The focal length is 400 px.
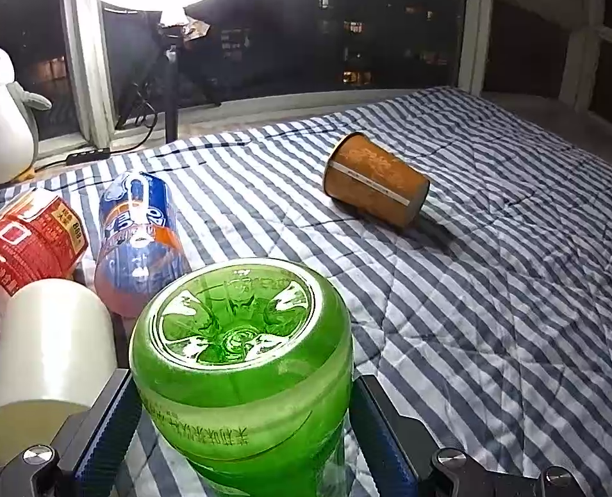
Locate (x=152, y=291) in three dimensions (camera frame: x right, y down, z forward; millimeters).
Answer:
(-99, 27, 242)

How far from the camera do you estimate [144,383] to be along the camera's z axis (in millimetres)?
91

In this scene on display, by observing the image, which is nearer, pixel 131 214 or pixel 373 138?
pixel 131 214

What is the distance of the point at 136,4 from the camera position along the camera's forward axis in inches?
16.31

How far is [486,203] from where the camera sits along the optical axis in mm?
427

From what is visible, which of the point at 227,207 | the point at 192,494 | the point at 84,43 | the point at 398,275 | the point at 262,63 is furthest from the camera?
the point at 262,63

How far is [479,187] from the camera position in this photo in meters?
0.455

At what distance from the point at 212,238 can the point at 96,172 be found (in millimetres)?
224

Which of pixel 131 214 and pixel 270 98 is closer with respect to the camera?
pixel 131 214

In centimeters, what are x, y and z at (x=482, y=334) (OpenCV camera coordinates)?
(13.3, 6.1, 26.9)

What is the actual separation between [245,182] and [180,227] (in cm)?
10.8

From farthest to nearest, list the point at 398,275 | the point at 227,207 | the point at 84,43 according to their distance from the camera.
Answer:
the point at 84,43 > the point at 227,207 > the point at 398,275

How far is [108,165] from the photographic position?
0.460 m

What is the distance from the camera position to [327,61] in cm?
74.8

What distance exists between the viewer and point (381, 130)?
58.7cm

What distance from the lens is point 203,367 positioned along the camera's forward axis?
8.8cm

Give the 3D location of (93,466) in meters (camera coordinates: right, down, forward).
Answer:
(-0.046, 0.049, 0.069)

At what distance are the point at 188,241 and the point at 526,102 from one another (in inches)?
49.43

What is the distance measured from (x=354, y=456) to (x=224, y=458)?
126mm

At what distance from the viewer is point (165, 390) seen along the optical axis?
0.087m

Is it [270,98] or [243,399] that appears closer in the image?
[243,399]

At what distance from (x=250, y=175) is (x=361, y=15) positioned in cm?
52.4

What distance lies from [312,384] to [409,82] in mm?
944
